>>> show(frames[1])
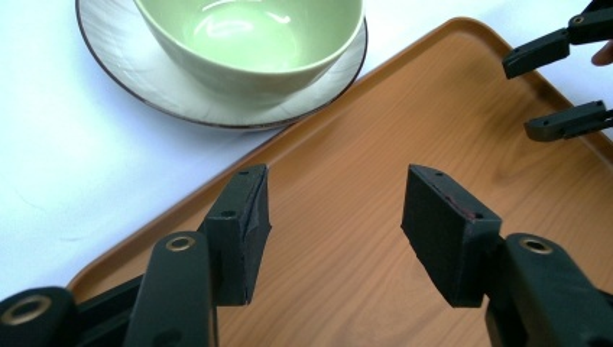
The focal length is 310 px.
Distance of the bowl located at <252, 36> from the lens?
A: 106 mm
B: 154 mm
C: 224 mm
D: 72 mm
C

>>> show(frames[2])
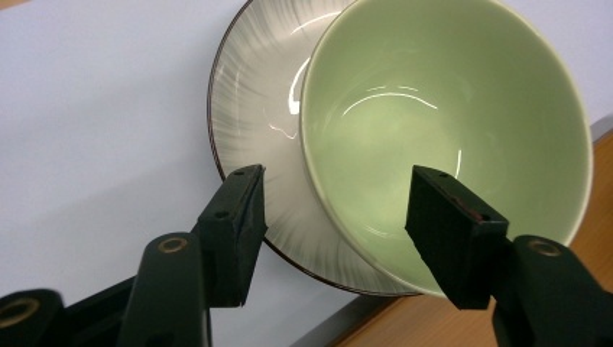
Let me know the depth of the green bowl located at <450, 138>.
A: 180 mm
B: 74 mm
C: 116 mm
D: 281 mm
A

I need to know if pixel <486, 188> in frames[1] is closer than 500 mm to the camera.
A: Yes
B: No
A

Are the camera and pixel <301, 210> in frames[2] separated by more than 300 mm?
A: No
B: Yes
A

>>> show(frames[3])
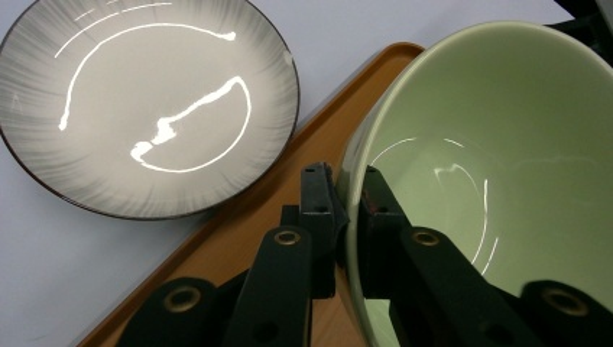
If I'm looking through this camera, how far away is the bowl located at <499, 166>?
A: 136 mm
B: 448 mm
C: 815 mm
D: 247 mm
A

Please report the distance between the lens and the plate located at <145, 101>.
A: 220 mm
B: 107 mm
A

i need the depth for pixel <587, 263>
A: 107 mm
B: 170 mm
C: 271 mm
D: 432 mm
A

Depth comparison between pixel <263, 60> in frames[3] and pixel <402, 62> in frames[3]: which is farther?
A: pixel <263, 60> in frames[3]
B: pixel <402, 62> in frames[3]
B

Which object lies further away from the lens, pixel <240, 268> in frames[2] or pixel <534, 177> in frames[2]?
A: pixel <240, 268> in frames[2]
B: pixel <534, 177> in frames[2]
B

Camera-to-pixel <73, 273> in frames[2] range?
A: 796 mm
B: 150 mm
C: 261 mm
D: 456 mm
B

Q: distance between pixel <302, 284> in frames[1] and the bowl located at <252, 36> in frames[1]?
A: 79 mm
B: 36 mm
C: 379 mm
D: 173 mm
D

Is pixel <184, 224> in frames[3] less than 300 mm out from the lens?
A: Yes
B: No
A

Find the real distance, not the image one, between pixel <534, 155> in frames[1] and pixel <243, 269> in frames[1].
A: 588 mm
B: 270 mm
B

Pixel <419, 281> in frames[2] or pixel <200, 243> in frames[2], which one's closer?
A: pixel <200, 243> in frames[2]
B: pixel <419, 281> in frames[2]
A

